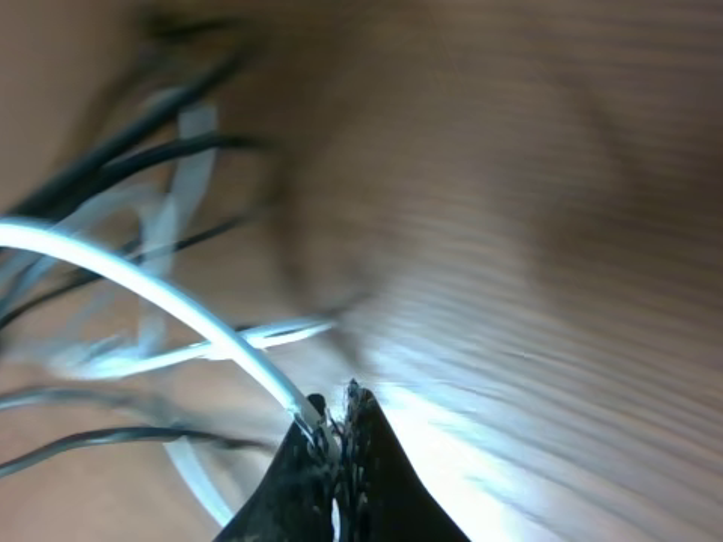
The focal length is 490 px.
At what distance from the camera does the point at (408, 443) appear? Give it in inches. Approximately 6.9 in.
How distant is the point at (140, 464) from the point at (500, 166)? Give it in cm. Approximately 20.6 cm.
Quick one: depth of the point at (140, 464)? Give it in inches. Approximately 8.9 in.
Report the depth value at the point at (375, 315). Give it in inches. Approximately 7.1 in.
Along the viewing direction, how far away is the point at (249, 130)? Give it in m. Approximately 0.196 m.
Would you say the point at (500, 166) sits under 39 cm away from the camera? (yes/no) Yes.
